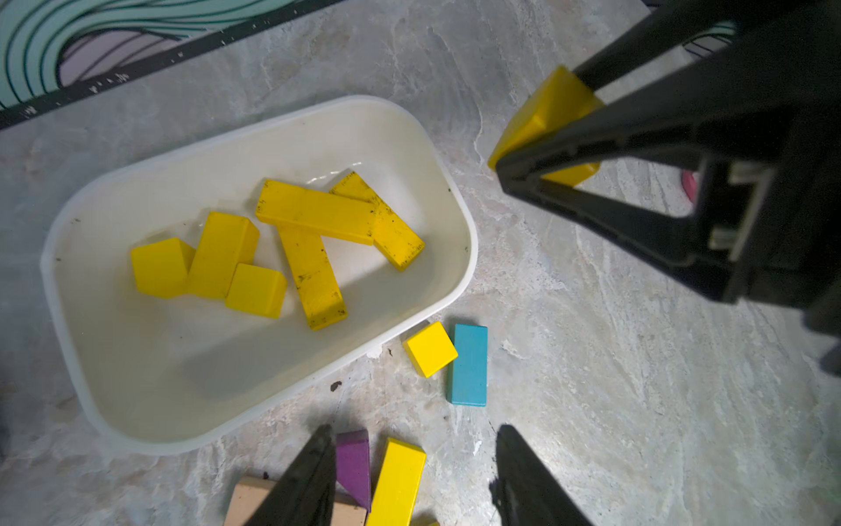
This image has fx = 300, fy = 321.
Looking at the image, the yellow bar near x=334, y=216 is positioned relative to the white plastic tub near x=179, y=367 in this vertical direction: up.
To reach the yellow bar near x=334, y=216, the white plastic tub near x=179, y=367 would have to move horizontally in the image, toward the right.
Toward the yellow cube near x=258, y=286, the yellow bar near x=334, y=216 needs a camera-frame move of 5 centimeters to the left, 5 centimeters down and 2 centimeters back.
